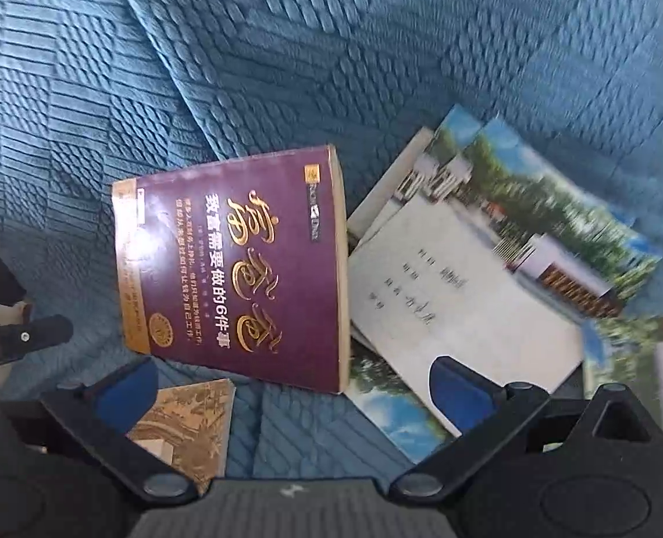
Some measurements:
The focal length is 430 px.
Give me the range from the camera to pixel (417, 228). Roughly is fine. Approx. 29 centimetres
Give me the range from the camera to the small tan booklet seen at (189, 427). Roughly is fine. Approx. 27 centimetres
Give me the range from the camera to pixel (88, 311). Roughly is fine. Approx. 39 centimetres
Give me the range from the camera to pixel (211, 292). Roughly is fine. Approx. 29 centimetres
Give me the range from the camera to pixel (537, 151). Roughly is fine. Approx. 28 centimetres
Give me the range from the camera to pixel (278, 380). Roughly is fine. Approx. 27 centimetres
